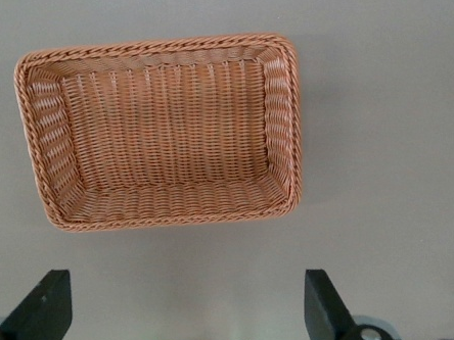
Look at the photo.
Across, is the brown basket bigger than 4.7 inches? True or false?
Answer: true
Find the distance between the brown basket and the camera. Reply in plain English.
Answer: Looks like 21.9 inches.
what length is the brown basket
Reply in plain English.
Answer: Maybe 13.3 inches.
